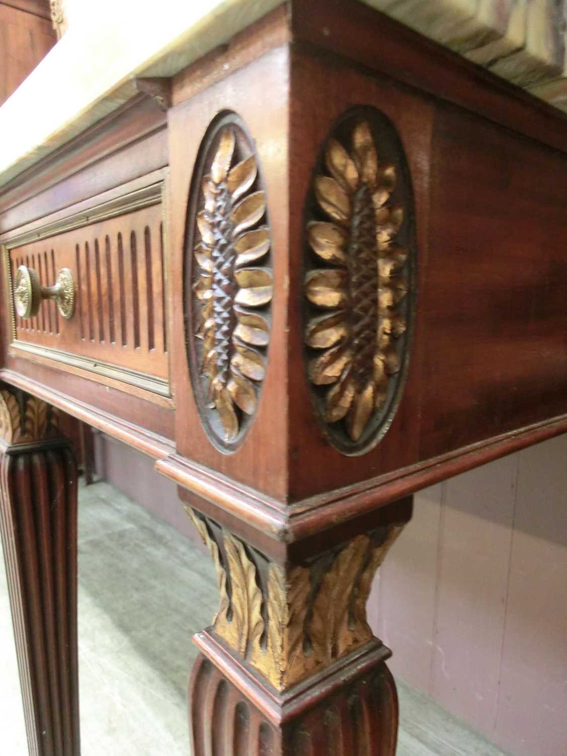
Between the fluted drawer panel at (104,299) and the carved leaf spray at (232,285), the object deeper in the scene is the fluted drawer panel.
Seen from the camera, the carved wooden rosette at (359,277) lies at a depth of 29 cm.
